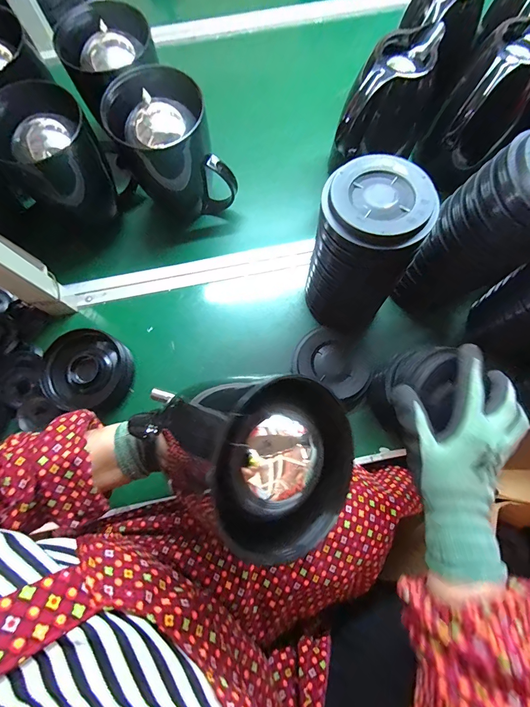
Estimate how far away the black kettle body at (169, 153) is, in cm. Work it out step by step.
Endpoints: (133, 67), (194, 221)
Actual size ~ 25.3 cm
Apparent size = sqrt((194 - 133)**2 + (221 - 67)**2) = 166 px
Focal length ~ 330 px
Distance = focal length * actual size / apparent size = 330 * 25.3 / 166 = 50.3 cm
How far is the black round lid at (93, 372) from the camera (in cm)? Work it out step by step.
Endpoints: (41, 373), (135, 372)
Actual size ~ 14.1 cm
Apparent size = sqrt((135 - 41)**2 + (373 - 372)**2) = 94 px
Distance = focal length * actual size / apparent size = 330 * 14.1 / 94 = 49.5 cm
